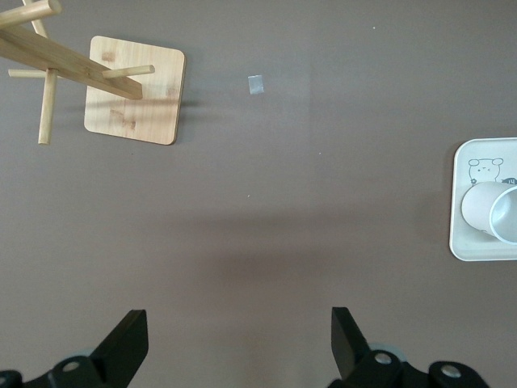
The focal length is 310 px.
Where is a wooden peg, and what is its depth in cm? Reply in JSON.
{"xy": [51, 80], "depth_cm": 32.2}
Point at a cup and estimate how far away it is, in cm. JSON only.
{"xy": [489, 205], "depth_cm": 51.4}
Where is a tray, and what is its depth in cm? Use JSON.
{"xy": [481, 159], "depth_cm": 54.3}
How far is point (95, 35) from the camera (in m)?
0.53
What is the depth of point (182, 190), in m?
0.57
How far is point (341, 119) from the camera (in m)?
0.54
